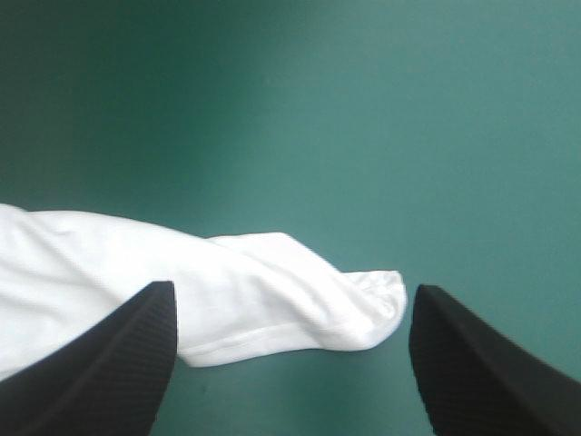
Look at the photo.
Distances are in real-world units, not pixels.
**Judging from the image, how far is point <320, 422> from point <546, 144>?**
0.265 m

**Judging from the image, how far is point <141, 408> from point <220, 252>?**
0.225 m

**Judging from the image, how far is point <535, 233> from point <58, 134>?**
0.385 m

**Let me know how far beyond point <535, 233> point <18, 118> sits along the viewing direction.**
0.059 m

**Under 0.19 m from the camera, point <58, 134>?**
no

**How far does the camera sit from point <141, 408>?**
0.098 m

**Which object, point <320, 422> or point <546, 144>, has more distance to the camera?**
point <546, 144>

